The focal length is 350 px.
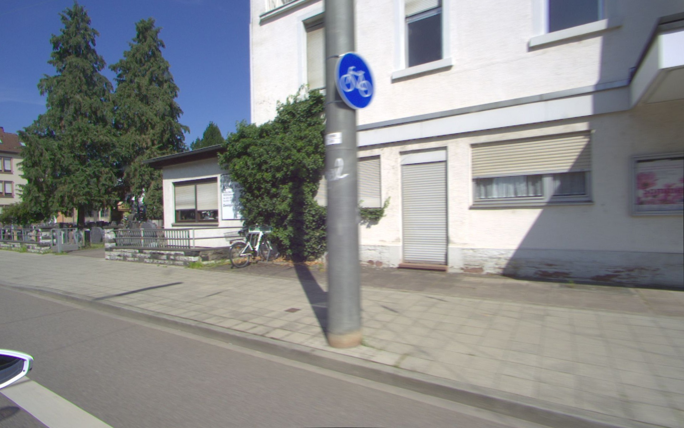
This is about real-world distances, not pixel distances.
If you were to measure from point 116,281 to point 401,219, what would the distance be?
681 cm

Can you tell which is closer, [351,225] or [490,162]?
[490,162]

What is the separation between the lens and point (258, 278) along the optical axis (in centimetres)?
810

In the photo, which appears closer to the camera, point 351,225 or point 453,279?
point 453,279

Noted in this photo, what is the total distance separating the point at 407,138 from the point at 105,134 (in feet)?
80.6

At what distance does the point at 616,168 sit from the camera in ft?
20.8

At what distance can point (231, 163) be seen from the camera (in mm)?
10739

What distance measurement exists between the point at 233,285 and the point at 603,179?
744 centimetres

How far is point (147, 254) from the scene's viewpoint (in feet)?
36.1

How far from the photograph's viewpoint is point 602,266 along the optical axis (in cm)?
643

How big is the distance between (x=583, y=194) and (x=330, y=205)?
19.0 ft

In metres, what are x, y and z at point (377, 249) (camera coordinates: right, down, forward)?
(0.88, 0.69, 8.85)

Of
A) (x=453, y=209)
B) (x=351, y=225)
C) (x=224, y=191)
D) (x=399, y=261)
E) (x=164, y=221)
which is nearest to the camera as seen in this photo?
(x=453, y=209)

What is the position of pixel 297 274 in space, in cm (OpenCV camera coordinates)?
(-53, 61, 413)

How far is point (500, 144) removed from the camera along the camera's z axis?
735cm

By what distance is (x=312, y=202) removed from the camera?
4156 millimetres

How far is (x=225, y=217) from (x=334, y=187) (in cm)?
447

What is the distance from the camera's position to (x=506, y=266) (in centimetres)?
727

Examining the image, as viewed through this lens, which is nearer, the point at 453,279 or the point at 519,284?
the point at 519,284

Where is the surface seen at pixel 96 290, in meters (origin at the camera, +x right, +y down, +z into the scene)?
(-5.01, 1.38, 7.13)

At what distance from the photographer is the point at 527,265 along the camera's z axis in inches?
279

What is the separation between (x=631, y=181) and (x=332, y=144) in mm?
6425

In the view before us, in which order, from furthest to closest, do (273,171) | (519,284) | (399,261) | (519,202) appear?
(273,171)
(399,261)
(519,202)
(519,284)
